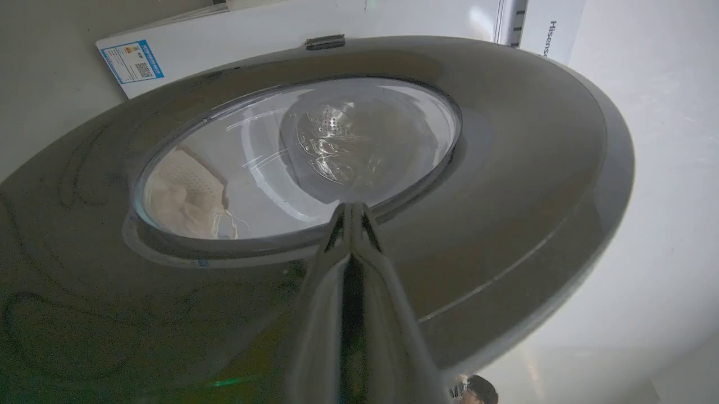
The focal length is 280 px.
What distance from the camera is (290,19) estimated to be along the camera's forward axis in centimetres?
45.7

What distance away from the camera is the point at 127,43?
0.509 m

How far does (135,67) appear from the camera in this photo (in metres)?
0.529

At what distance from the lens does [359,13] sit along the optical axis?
1.437ft

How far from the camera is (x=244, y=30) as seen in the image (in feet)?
1.553

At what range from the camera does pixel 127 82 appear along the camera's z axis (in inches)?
21.56

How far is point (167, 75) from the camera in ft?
1.728

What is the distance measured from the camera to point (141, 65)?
1.722 feet
